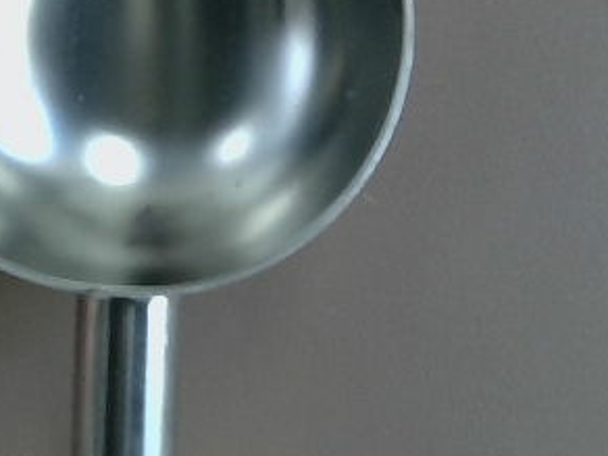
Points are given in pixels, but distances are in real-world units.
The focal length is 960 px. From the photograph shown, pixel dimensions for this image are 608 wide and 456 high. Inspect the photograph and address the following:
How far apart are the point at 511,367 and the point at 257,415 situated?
0.197ft

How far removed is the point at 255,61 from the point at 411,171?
0.045 metres

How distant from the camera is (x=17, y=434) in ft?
0.712

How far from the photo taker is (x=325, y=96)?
19.6 centimetres

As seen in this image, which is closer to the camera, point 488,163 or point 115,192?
point 115,192

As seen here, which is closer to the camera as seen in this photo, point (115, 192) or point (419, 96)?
point (115, 192)

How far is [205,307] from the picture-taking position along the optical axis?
0.219 m

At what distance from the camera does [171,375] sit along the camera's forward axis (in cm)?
21.9

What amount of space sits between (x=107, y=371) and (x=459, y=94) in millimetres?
101

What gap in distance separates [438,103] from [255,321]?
65 millimetres

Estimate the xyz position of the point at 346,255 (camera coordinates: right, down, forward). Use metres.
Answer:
(0.010, 0.006, 0.222)

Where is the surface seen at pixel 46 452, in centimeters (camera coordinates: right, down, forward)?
(-5.9, 5.2, 21.8)

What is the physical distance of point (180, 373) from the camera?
220 millimetres

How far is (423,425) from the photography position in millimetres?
228

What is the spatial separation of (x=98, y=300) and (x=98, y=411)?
2.5cm

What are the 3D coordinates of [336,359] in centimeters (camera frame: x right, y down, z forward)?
(0.7, 3.0, 22.4)

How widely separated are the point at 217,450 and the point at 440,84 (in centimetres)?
9.8

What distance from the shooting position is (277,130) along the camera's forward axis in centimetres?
19.9

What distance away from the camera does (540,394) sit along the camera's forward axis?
23.0cm

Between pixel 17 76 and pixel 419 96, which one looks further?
pixel 419 96

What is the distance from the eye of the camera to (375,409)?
22.6 cm
